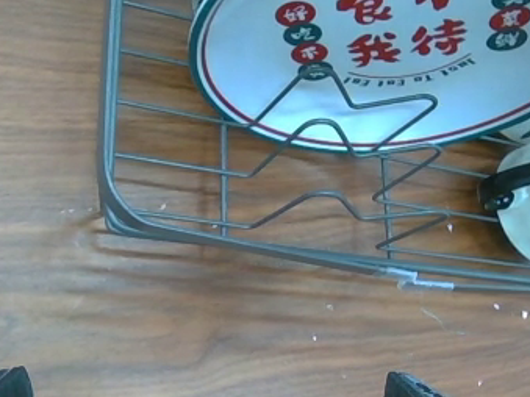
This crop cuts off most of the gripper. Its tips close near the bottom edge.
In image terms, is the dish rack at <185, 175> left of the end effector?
yes
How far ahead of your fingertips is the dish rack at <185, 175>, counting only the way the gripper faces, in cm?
~19.5 centimeters
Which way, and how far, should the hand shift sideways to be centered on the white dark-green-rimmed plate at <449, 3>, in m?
right: 0.104 meters
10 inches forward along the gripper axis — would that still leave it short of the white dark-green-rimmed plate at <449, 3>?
no
